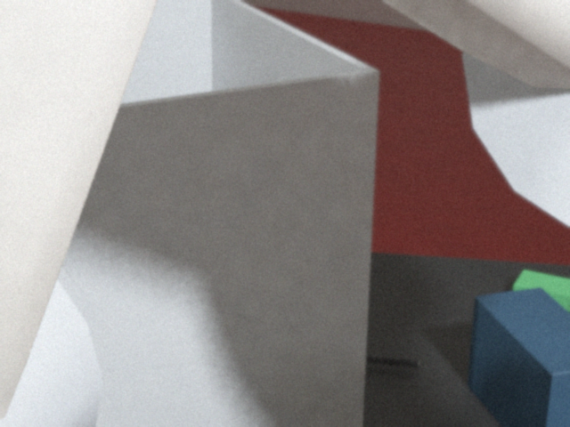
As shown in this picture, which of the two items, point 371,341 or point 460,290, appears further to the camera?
point 460,290

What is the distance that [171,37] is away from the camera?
75.6cm

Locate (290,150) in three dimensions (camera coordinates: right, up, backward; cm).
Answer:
(0.3, 3.1, -59.4)

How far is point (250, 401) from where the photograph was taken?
64.0cm

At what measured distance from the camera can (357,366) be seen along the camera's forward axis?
26.25 inches

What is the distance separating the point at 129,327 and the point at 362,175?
142mm

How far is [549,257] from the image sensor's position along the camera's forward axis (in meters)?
2.61

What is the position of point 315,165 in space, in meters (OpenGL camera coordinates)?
(0.015, 0.024, -0.604)

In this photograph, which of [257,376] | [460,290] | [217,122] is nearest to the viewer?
[217,122]

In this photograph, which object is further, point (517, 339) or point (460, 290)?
point (460, 290)

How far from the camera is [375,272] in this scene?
2.915ft

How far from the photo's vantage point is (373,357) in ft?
2.50

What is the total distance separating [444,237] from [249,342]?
2107 mm

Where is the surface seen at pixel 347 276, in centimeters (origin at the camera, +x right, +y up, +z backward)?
(3.3, -3.3, -64.0)

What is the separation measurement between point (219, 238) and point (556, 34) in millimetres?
281

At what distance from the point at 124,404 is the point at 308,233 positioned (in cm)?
12.7

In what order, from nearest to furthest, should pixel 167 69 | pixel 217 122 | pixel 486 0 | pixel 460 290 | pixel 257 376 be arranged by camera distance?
pixel 486 0, pixel 217 122, pixel 257 376, pixel 167 69, pixel 460 290

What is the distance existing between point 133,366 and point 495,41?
0.31 m

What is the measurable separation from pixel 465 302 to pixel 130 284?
337mm

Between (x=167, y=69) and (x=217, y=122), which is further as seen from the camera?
(x=167, y=69)

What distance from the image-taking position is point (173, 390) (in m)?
0.61

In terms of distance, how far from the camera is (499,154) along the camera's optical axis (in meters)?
0.39

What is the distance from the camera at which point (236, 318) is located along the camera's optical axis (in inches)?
24.25
